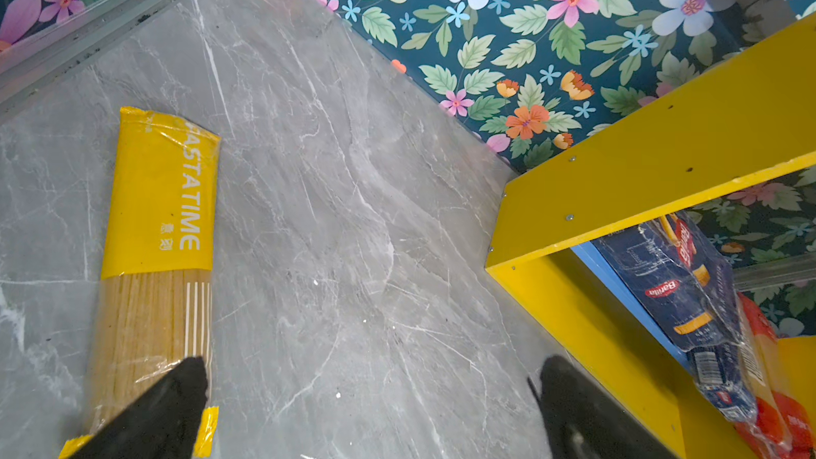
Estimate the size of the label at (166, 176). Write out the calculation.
Physical span ≈ 14.1 cm
Edge pixels: (156, 271), (174, 116)
Span in the image = √((174 − 156)² + (271 − 116)²) = 156 px
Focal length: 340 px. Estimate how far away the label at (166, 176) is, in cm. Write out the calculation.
Depth = focal length × physical span ÷ span in the image = 340 × 14.1 ÷ 156 = 30.7 cm
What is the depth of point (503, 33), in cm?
57.3
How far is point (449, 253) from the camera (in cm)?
50.2
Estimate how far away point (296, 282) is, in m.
0.361
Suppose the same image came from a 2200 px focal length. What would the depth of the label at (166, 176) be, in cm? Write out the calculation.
Depth = focal length × physical span ÷ span in the image = 2200 × 14.1 ÷ 156 = 198.8 cm
